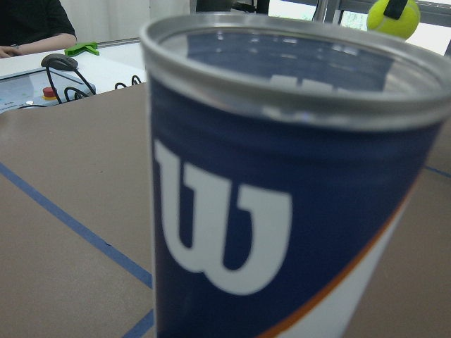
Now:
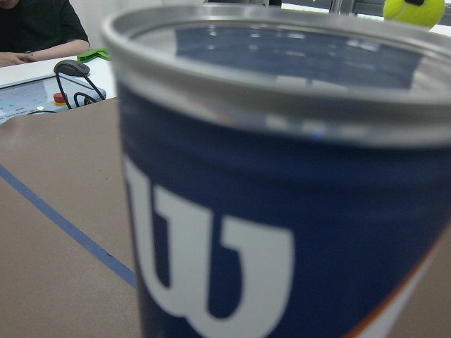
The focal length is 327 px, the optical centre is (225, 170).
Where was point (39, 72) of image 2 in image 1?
[27, 66]
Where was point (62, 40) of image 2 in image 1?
[48, 34]
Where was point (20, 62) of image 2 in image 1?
[6, 55]
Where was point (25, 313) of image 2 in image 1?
[28, 300]
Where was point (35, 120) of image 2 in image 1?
[27, 115]
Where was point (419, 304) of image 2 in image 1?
[400, 286]
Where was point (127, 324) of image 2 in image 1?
[127, 308]
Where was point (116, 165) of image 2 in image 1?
[110, 159]
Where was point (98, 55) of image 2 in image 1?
[86, 49]
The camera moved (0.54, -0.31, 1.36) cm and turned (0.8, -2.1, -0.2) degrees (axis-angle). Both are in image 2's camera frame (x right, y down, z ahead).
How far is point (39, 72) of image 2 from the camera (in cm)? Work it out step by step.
In image 1: (27, 66)
Lens distortion: small
Without the rotation = (27, 66) rotated by (-0.8, 2.1, 0.2) degrees = (44, 72)
Shift in x = 44 − 39 = 5 px, too small to triangulate
Depth by eye ≈ 100.3 cm
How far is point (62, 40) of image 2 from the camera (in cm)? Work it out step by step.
In image 1: (48, 34)
Lens distortion: small
Without the rotation = (48, 34) rotated by (-0.8, 2.1, 0.2) degrees = (65, 41)
Shift in x = 65 − 62 = 3 px, too small to triangulate
Depth by eye ≈ 136.6 cm
